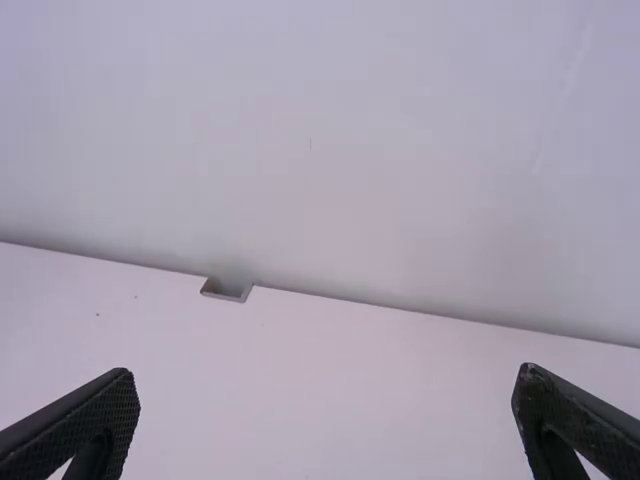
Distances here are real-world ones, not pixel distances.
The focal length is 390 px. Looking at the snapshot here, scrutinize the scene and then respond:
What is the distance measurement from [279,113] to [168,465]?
348 millimetres

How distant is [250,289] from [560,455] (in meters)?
0.460

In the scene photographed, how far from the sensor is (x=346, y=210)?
44.0 centimetres

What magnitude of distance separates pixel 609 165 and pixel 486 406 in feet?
0.830

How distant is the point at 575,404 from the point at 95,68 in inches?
19.34

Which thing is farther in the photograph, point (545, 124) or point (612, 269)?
point (612, 269)

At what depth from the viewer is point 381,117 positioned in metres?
0.366

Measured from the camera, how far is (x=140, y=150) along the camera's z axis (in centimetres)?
45.9

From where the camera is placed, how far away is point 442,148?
36.9 cm

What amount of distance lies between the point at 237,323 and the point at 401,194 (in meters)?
0.246

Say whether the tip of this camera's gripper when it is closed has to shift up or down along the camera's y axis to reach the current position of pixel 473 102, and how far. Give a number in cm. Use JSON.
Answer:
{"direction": "up", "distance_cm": 15.8}

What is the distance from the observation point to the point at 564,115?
32.7 cm

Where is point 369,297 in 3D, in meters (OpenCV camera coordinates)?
(0.063, 0.069, 0.514)

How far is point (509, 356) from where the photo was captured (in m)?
0.432

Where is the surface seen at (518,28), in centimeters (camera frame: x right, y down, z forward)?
(15.3, -16.7, 30.0)

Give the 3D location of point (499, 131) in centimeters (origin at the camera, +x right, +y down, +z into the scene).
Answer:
(15.9, -10.1, 34.7)

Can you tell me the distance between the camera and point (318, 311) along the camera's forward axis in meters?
0.487

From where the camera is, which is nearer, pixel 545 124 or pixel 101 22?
pixel 545 124

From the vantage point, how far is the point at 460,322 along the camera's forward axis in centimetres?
46.9

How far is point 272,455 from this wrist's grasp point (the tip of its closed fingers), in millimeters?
313

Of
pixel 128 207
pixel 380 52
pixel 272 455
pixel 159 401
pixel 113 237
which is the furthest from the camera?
pixel 113 237

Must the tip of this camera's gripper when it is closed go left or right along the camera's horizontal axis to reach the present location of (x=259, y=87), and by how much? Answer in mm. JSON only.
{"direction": "left", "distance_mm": 60}

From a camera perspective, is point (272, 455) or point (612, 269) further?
point (612, 269)

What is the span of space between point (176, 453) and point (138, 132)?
0.341m

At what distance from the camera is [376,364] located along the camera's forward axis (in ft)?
1.409

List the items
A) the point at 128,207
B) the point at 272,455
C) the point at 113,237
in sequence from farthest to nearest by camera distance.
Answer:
the point at 113,237
the point at 128,207
the point at 272,455

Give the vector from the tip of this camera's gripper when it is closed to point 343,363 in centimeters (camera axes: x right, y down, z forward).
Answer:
(2.4, 9.6, 33.6)
